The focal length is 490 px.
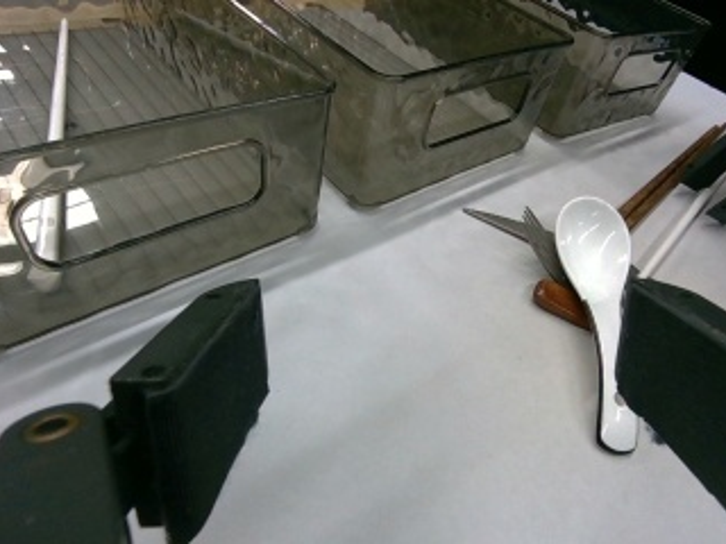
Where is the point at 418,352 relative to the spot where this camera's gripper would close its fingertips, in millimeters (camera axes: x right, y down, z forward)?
(5, 27, 96)

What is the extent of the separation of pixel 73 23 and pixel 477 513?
39.5 centimetres

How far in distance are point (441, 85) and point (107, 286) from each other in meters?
0.17

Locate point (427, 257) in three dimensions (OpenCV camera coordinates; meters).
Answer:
(0.033, -0.007, 0.249)

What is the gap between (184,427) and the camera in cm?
6.8

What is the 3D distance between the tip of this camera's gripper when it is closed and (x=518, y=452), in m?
0.10

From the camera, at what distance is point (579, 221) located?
0.824ft

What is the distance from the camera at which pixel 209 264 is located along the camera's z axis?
21.9cm

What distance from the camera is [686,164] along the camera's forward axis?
1.151ft

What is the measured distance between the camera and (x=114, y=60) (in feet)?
1.09

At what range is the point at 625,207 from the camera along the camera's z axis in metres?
0.30

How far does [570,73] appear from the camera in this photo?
1.042 ft

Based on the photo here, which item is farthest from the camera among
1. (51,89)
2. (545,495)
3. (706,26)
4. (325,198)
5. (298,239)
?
(706,26)

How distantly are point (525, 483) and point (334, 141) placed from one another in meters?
0.18

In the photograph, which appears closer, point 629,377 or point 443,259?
point 629,377

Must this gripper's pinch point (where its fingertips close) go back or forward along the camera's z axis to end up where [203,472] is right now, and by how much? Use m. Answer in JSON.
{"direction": "back", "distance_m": 0.038}

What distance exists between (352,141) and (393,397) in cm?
12.6

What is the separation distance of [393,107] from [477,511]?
168 mm

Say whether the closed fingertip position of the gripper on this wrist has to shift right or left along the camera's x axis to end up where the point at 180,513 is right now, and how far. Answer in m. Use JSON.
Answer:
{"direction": "left", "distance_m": 0.044}

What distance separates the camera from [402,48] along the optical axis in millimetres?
405

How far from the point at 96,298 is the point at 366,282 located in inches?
4.29

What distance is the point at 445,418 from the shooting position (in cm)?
18.9

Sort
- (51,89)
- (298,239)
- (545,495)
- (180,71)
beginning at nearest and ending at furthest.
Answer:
1. (545,495)
2. (298,239)
3. (51,89)
4. (180,71)

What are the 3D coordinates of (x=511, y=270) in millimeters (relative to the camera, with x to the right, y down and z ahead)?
(77, -1, 250)

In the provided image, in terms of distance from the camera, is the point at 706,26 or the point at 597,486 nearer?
the point at 597,486

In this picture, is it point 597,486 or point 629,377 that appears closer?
point 629,377

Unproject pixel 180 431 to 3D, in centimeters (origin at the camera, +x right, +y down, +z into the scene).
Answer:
(-2.4, 2.1, 6.8)
